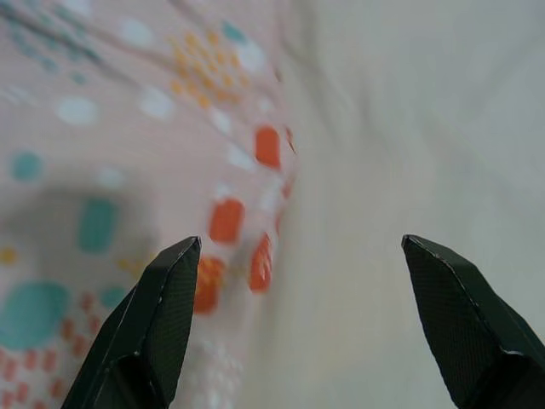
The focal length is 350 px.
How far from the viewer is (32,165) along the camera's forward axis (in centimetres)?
14.2

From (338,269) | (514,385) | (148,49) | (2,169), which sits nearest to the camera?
(514,385)

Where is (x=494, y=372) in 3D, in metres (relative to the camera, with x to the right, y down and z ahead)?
(0.044, 0.034, 0.068)

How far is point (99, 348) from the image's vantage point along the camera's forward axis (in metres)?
0.067

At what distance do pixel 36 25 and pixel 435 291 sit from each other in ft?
0.639

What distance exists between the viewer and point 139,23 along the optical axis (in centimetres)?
18.4

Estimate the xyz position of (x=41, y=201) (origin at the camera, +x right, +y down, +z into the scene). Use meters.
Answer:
(-0.095, 0.000, 0.141)

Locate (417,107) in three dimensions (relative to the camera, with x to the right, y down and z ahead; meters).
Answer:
(0.151, -0.097, 0.359)

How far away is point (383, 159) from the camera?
330 millimetres

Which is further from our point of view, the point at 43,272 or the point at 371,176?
the point at 371,176

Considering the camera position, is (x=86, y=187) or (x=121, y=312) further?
(x=86, y=187)

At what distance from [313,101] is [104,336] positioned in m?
0.303

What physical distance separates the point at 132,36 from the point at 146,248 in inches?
4.39

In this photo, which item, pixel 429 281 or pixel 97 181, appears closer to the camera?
pixel 429 281

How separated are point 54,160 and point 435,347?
0.157 m

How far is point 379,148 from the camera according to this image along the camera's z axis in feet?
1.096

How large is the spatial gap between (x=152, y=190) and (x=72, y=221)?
0.120 feet

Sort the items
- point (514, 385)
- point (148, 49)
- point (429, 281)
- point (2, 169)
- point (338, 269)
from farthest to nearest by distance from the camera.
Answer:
point (338, 269), point (148, 49), point (2, 169), point (429, 281), point (514, 385)

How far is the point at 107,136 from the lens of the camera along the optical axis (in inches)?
6.34

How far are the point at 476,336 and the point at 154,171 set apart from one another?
0.477 ft

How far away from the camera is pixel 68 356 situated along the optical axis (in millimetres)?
137

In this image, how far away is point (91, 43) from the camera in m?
0.169

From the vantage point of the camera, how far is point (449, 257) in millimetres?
90
